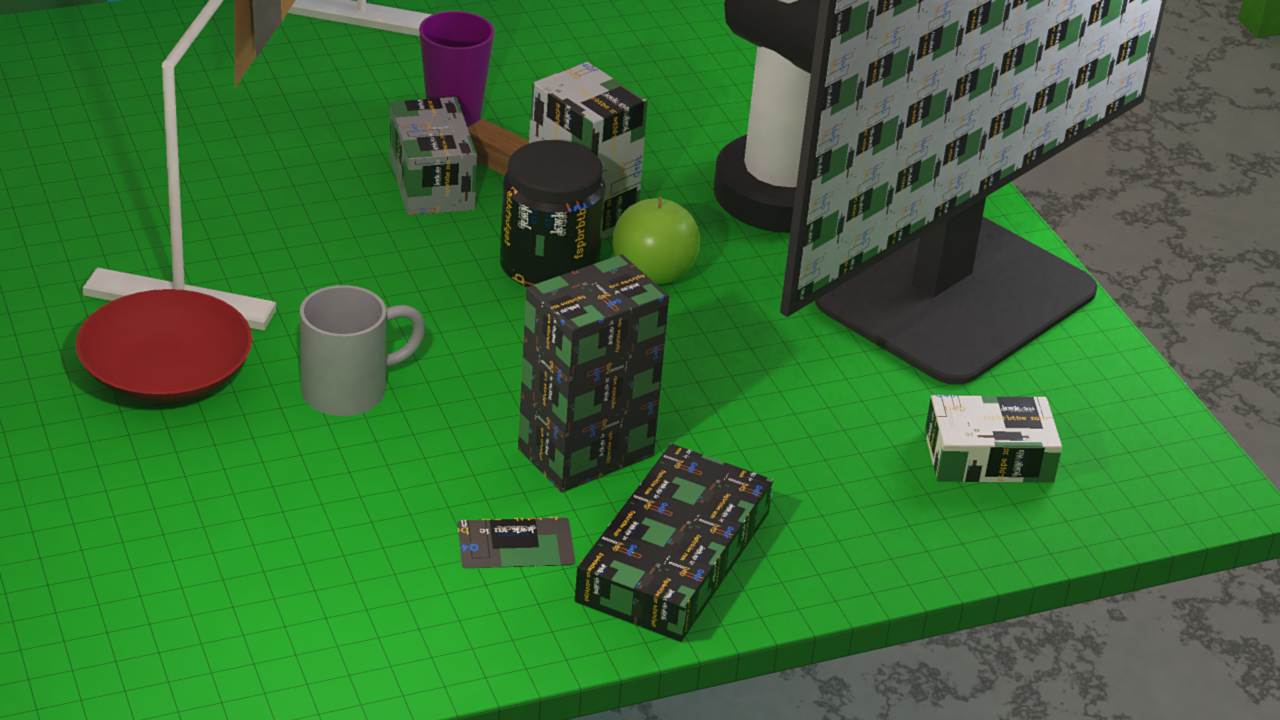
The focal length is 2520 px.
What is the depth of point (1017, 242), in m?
2.27
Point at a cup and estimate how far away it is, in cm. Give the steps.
Position in the image: (457, 59)
Edges: (422, 62), (487, 73)
Size in the image = √((487 - 422)² + (73 - 62)²) = 66 px
True size ≈ 6.1 cm
Distance from the camera = focal length · true size / size in the image = 2520 · 6.1 / 66 = 232.9 cm
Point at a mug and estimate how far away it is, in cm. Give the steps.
Position in the image: (349, 348)
Edges: (362, 288), (362, 412)
Size in the image = 412 - 288 = 124 px
True size ≈ 10.0 cm
Distance from the camera = focal length · true size / size in the image = 2520 · 10.0 / 124 = 203.2 cm
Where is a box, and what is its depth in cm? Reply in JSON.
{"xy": [432, 156], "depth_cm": 222.2}
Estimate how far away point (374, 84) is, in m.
2.43
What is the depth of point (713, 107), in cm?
243.6
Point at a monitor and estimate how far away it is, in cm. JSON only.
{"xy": [933, 161], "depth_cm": 205.5}
